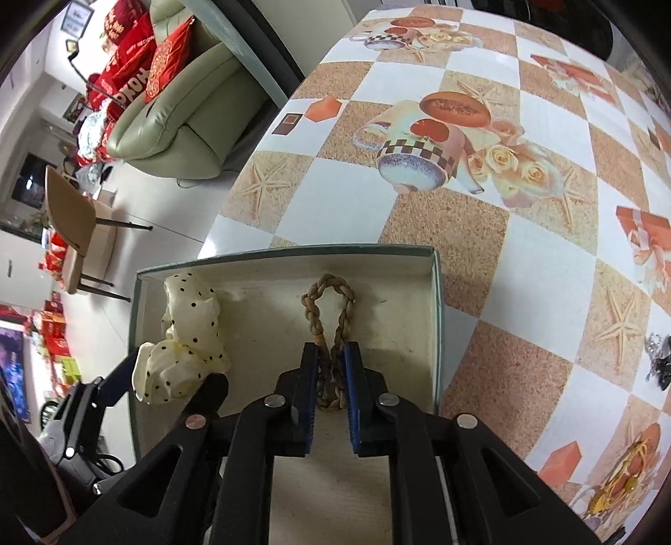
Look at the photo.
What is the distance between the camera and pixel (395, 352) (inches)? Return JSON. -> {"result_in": 4.9}
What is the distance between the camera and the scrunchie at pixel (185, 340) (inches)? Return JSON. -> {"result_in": 4.6}
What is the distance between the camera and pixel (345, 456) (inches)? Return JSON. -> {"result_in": 4.7}
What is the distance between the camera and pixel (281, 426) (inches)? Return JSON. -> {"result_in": 2.8}
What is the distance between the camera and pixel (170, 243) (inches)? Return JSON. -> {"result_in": 44.0}
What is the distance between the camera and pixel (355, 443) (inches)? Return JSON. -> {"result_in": 2.6}
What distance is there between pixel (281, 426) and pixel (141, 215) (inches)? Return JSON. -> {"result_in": 72.7}
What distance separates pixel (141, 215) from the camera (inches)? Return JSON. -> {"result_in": 52.8}
